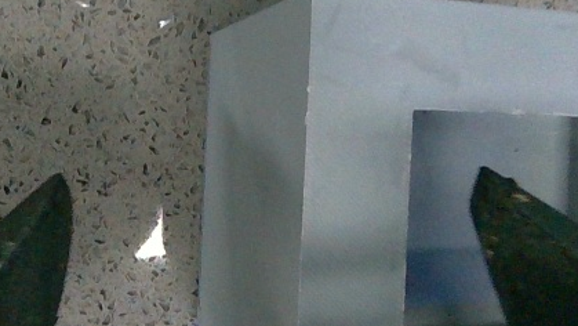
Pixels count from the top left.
The square-recess cube is positioned to the gripper's right.
Aiming the end effector at the square-recess cube requires, in the camera image, a move up.
